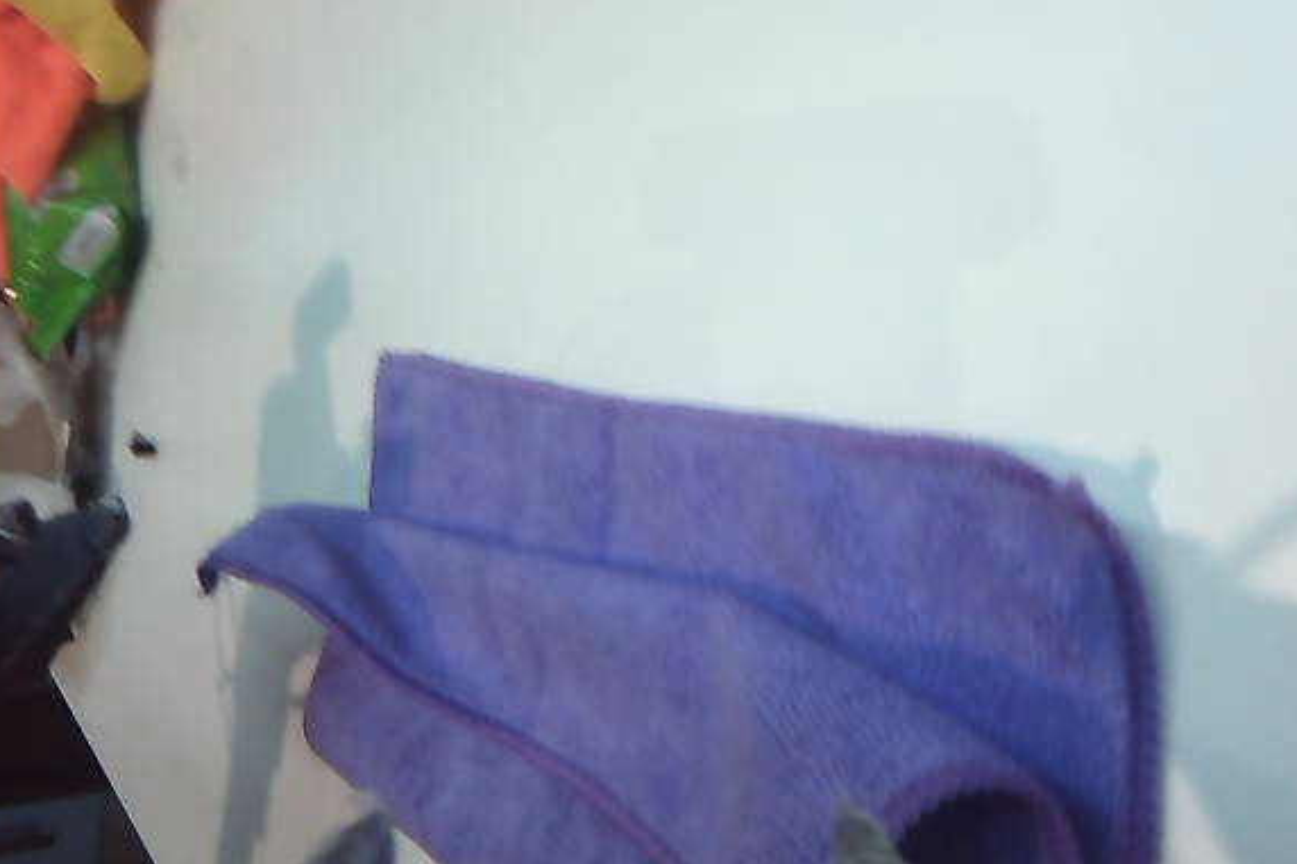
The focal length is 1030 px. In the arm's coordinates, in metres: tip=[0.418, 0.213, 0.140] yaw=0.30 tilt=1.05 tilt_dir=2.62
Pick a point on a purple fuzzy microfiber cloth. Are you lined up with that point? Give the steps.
Purple fuzzy microfiber cloth: at (645, 636)
Going straight down, the gripper lands at: (1159, 724)
Error right in the image ≈ -0.116 m
Error up in the image ≈ 0.005 m
Image right, in the arm's axes = (cos(yaw), sin(yaw)) = (cos(0.30), sin(0.30)) = (0.955, 0.296)
Image up, in the arm's axes = (-sin(yaw), cos(yaw)) = (-0.296, 0.955)
Move = error right · image right + error up · image up = -0.116 · (0.955, 0.296) + 0.005 · (-0.296, 0.955) = (-0.112, -0.030) m
Goal = tip + move = (0.418, 0.213) + (-0.112, -0.030) = (0.306, 0.183) m
Distance to move = √((-0.112)² + (-0.030)²) = 0.116 m
Lined up (within 0.02 m)? 0.116 ≥ 0.02, so no
